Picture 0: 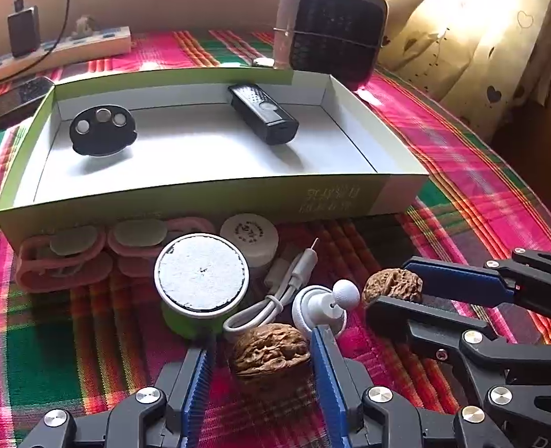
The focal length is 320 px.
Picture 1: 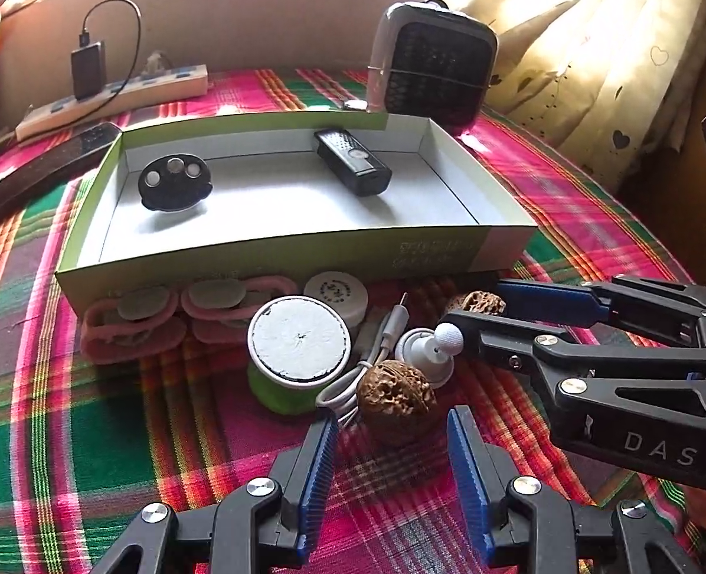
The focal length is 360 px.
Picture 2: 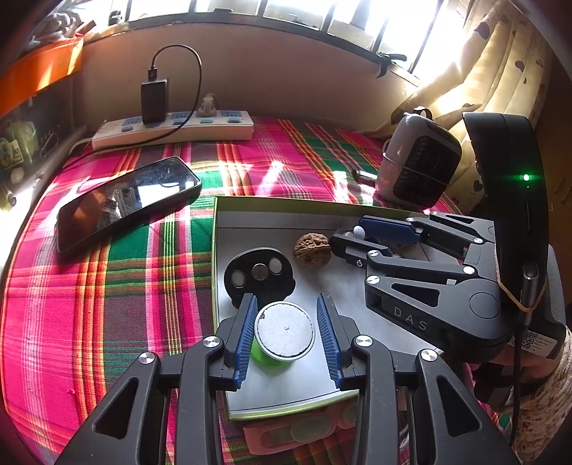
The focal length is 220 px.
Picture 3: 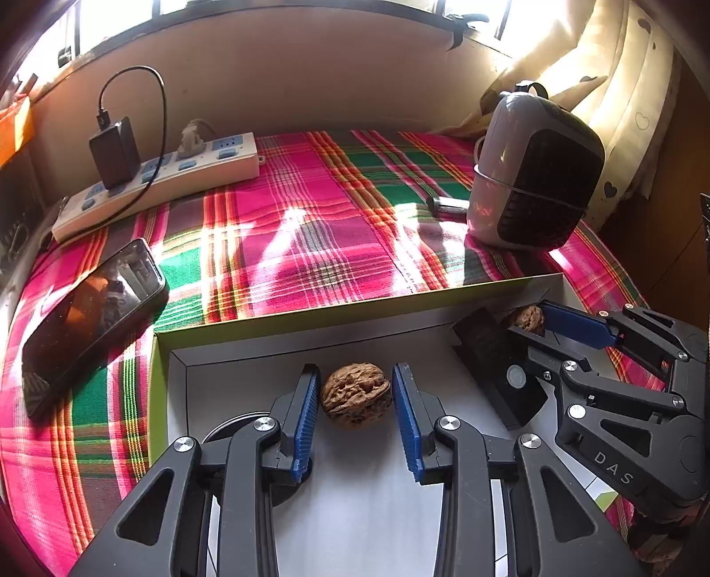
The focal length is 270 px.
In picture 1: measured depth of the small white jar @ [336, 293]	14.9 cm.
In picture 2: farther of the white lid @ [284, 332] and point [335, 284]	Point [335, 284].
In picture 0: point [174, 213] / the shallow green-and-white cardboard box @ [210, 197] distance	1.8 cm.
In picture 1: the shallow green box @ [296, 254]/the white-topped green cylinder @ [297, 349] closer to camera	The white-topped green cylinder.
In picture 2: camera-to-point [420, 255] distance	22.9 cm.
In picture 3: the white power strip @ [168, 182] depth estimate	19.2 cm.
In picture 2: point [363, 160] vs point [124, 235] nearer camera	Point [124, 235].
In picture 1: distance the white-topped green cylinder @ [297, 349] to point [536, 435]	10.9 cm.
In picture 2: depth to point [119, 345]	10.3 cm.
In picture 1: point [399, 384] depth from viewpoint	11.7 cm.
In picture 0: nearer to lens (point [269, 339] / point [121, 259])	Point [269, 339].
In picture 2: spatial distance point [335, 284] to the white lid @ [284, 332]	8.0 cm.
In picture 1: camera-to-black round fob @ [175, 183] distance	19.4 cm.
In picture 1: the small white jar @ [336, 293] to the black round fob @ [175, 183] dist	12.8 cm.
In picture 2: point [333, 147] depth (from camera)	37.0 cm.
